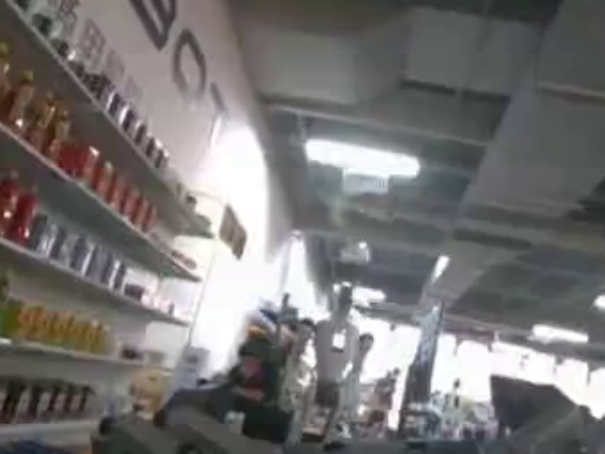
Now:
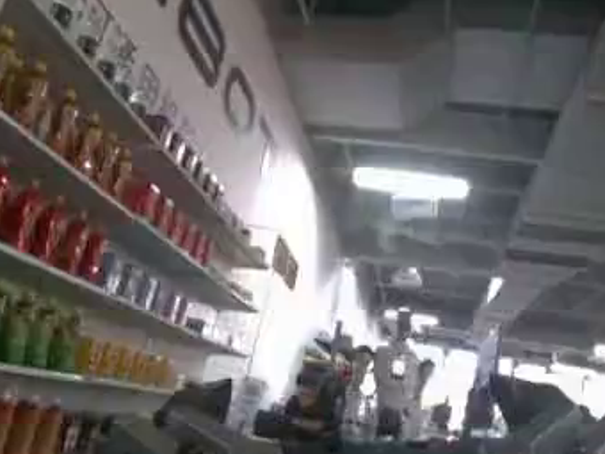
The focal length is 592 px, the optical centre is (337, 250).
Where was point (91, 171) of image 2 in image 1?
[24, 130]
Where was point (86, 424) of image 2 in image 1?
[14, 388]
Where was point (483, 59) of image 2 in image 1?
[437, 39]
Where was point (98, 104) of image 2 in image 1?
[32, 59]
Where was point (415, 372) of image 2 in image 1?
[355, 346]
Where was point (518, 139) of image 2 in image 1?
[470, 122]
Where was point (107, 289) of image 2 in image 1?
[39, 252]
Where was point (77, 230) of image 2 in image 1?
[6, 190]
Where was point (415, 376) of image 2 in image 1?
[355, 349]
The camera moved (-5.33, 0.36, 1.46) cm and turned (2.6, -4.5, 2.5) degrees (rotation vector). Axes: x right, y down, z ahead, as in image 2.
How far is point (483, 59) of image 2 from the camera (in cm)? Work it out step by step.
Same point in image 1: (437, 39)
Lens distortion: small
Without the rotation = (437, 39) rotated by (-2.6, 4.5, -2.5) degrees = (475, 61)
Disparity in x = 475 - 483 = -8 px, too small to triangulate
Depth ≈ 414.1 cm
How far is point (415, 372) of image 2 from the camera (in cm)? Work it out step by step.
Same point in image 1: (355, 346)
Lens distortion: small
Without the rotation = (355, 346) rotated by (-2.6, 4.5, -2.5) degrees = (407, 373)
Disparity in x = 407 - 415 = -8 px, too small to triangulate
Depth ≈ 357.0 cm
